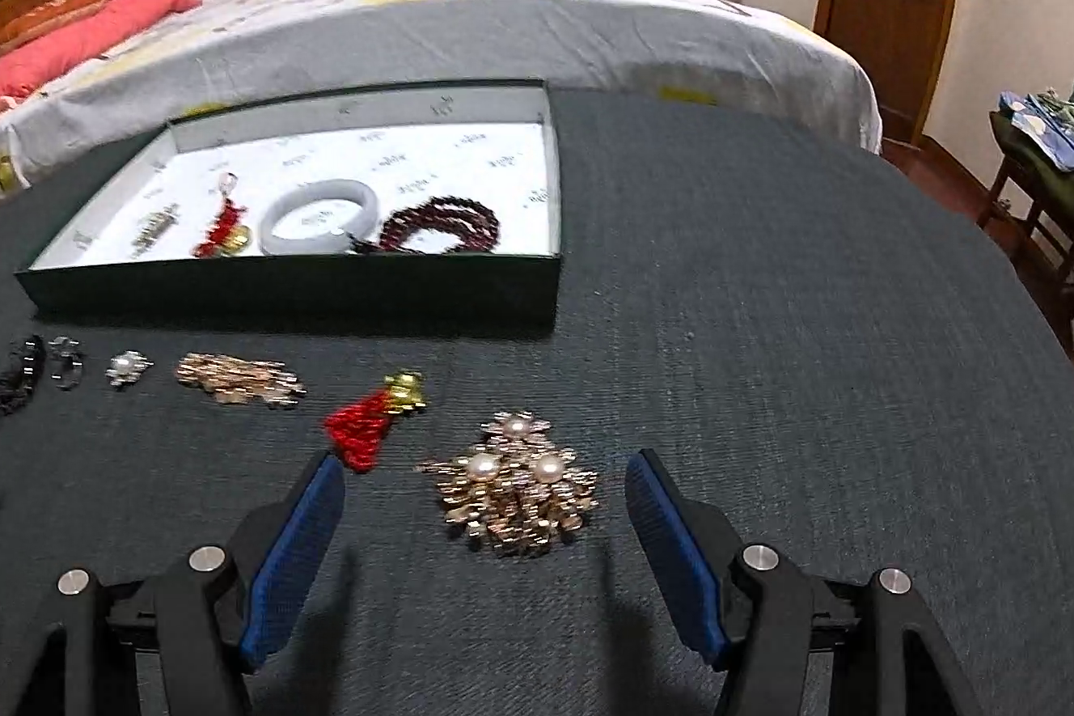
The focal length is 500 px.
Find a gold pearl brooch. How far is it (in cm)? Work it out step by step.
Position in the image: (515, 494)
Opposite edges: (459, 527), (571, 449)
Span in the image = sqrt((571 - 459)^2 + (527 - 449)^2) = 136 px
True span ≈ 4.2 cm
Distance = focal length * true span / span in the image = 500 * 4.2 / 136 = 15.4 cm
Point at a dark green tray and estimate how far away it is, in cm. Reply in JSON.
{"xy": [292, 288], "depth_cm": 19.6}
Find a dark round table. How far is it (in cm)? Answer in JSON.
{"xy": [768, 337], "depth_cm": 19.6}
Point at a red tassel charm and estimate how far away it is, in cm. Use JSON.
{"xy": [365, 425], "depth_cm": 16.2}
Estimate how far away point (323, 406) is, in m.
0.178
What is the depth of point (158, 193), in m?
0.315
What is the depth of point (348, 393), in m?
0.183
